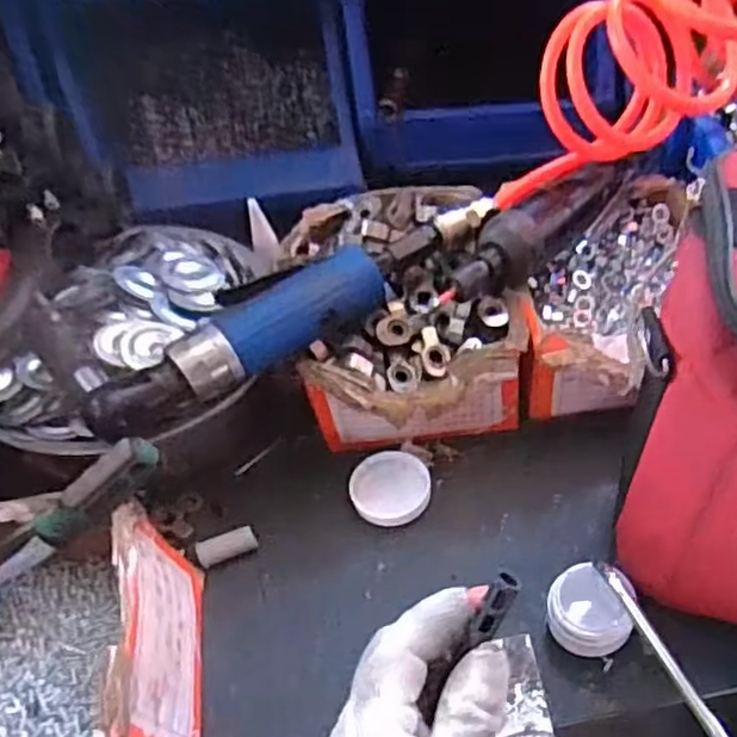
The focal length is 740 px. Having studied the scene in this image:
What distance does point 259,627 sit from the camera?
16.67 inches

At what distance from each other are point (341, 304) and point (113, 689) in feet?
0.75

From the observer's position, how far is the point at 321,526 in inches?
18.25

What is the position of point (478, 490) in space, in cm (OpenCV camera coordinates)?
(7.1, 8.0, 46.0)

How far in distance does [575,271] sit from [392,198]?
5.05 inches

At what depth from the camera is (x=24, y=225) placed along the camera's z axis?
0.49 meters

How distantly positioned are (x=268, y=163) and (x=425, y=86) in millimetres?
154

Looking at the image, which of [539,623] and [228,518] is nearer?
[539,623]

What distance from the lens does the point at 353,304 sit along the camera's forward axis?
1.469 feet

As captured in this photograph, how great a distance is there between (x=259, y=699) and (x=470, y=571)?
136mm

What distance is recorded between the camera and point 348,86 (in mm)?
604

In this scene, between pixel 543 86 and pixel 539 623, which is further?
pixel 543 86

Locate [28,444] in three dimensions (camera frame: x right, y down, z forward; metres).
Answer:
(-0.172, 0.048, 0.437)

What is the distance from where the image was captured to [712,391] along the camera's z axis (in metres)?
0.30

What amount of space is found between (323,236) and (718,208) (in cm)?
30.1

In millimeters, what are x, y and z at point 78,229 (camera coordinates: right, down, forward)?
(-160, -70, 509)

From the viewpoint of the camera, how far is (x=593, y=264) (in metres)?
0.51

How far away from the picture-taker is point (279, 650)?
16.20 inches

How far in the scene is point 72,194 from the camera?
51.3 centimetres

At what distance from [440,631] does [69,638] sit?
0.23m
